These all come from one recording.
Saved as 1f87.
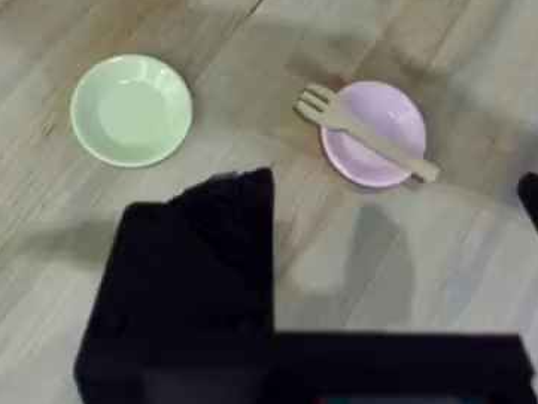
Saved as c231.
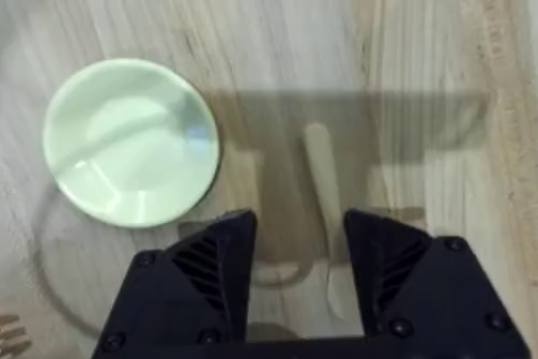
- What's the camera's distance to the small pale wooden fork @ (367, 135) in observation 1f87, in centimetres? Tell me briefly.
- It's about 38.5 cm away.
